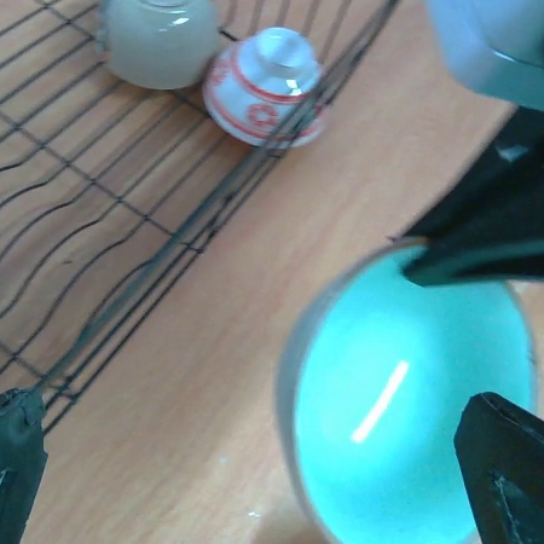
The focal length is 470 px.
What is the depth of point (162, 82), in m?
0.423
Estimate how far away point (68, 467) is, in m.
0.300
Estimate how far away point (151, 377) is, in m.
0.335
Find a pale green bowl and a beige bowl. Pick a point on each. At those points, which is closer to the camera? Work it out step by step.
Pale green bowl: pixel (387, 357), depth ≈ 20.4 cm
Beige bowl: pixel (158, 33), depth ≈ 38.9 cm
Comparison: 20.4 < 38.9
Closer: pale green bowl
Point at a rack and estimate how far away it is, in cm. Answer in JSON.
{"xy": [40, 187], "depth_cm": 37.8}
